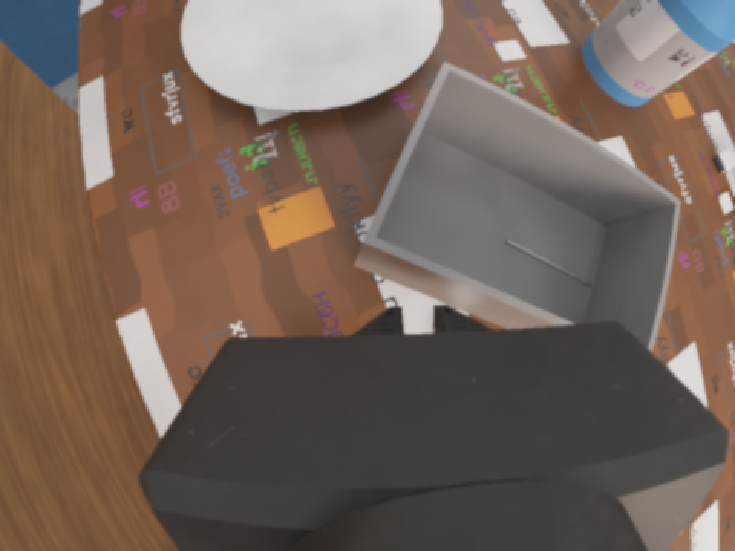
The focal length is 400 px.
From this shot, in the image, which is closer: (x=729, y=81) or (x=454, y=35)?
(x=454, y=35)

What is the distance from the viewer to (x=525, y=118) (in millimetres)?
160

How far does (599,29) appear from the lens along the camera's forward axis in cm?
21.1

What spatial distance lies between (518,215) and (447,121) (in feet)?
0.221

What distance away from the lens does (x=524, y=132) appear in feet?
0.559

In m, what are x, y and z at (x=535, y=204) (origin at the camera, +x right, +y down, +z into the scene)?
(0.097, -0.042, 0.214)

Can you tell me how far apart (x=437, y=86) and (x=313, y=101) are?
0.077m

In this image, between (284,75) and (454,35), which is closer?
(284,75)

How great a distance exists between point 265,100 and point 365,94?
5.4 centimetres

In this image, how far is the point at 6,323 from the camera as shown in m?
0.213

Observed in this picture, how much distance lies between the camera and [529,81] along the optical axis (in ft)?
0.746

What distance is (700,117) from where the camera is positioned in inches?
9.61

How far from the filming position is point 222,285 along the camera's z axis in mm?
199

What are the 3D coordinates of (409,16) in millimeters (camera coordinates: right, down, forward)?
(23, -165, 213)

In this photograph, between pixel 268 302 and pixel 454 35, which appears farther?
pixel 454 35

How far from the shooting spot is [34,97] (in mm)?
302

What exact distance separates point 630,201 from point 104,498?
43.1 cm
